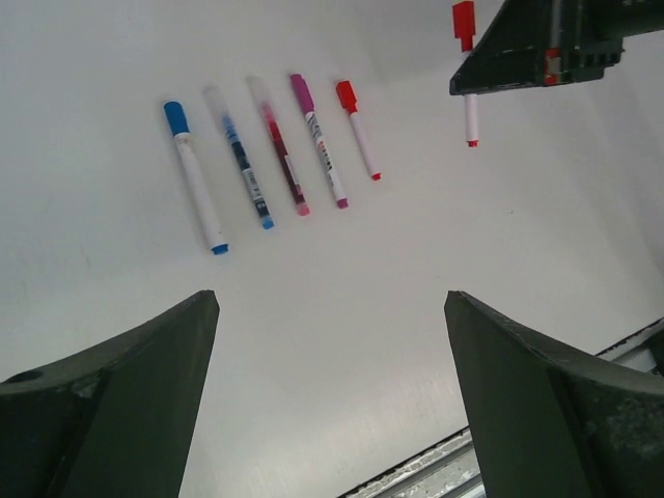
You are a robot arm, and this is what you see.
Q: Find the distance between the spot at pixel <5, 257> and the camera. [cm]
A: Roughly 31.5cm.
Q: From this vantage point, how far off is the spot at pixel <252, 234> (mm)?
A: Maybe 365mm.
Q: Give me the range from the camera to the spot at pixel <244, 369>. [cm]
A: Somewhere near 34.3cm.
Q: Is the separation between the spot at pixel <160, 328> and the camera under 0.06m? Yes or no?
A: no
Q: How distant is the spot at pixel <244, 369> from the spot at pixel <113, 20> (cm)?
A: Roughly 34.2cm.
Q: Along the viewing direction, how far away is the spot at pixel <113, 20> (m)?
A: I'd say 0.371m.
